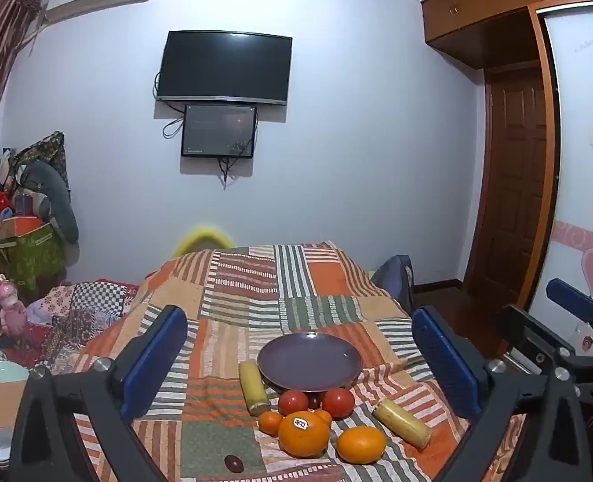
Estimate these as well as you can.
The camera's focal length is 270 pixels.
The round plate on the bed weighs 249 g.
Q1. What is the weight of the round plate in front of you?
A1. It weighs 249 g.

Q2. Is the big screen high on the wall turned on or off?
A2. Off

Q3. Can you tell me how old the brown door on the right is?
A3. No, I can't tell its age.

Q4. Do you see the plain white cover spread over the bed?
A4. The cover is multicoloured patchwork, not plain white.

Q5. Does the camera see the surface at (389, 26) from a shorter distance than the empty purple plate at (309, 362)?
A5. No

